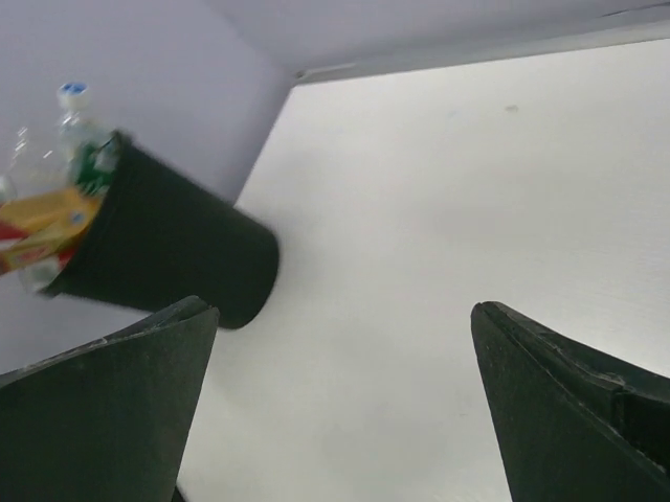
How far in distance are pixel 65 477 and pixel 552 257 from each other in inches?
16.18

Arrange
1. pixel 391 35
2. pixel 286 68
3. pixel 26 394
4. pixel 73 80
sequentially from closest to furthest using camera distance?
pixel 26 394 < pixel 391 35 < pixel 73 80 < pixel 286 68

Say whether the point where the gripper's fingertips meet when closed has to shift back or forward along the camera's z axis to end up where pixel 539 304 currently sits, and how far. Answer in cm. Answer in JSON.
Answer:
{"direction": "forward", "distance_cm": 24.7}

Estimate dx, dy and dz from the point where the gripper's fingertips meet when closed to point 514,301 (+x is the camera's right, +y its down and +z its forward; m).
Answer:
(0.165, 0.030, 0.266)

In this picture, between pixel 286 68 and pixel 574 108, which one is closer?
pixel 574 108

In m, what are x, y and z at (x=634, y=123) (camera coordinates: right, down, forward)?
(0.272, -0.115, 0.397)

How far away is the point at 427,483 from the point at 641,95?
407 mm

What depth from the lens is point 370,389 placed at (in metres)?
0.494

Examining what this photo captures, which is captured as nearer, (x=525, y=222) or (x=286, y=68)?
(x=525, y=222)

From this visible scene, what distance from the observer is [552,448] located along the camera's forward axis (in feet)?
0.298

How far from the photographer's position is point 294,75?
37.34 inches

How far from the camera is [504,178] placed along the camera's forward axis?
18.71 inches

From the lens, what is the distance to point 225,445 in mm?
632

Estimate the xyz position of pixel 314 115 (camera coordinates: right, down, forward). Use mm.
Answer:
(-36, -243, 811)

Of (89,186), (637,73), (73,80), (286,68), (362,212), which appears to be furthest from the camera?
(286,68)

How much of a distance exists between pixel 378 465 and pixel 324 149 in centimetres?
49.0

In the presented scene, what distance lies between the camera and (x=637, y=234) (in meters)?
0.361

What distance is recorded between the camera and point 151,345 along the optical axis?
10.4 centimetres

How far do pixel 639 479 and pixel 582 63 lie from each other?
0.506 metres

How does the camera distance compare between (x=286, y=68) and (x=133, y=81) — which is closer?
(x=133, y=81)

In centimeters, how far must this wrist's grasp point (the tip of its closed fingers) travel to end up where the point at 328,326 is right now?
43.5

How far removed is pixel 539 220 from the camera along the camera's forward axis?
1.404ft

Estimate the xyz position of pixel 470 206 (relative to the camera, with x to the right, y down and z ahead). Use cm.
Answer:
(14.9, -4.9, 49.2)

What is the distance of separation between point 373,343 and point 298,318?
0.146m

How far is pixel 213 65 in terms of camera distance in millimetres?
866

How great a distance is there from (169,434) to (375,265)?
45.7 centimetres

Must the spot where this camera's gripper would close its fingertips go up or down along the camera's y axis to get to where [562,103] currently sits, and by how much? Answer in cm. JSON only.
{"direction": "up", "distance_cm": 17.2}
